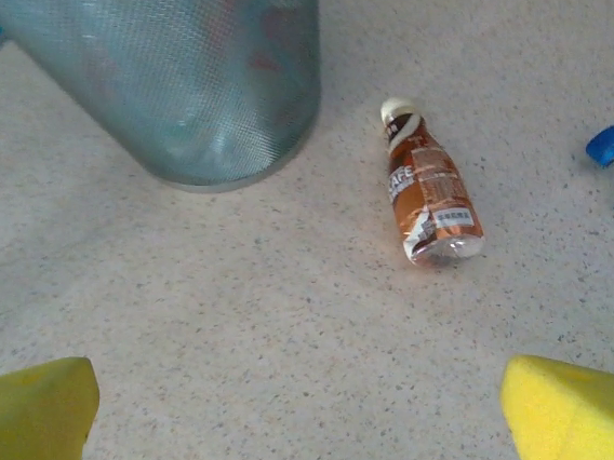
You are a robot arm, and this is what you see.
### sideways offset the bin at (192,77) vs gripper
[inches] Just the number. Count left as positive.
2.6

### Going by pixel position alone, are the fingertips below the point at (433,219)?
yes

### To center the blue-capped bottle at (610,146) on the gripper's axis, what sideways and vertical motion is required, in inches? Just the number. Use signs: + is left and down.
(-10.1, 0.9)

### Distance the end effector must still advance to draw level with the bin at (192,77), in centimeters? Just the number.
21.6

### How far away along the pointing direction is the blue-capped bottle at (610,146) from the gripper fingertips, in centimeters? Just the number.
26.6

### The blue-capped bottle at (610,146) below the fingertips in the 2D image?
no

